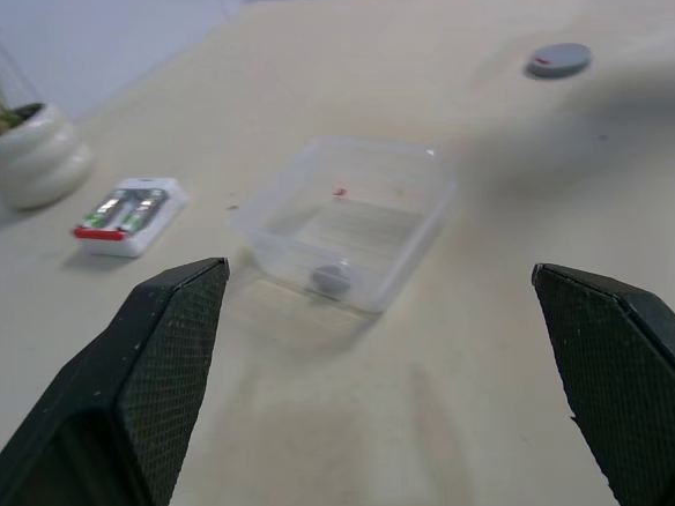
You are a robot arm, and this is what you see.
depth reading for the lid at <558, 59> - 39 centimetres
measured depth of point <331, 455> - 19 centimetres
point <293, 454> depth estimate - 20 centimetres
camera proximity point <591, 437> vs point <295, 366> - point <591, 437>
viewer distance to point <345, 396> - 21 centimetres
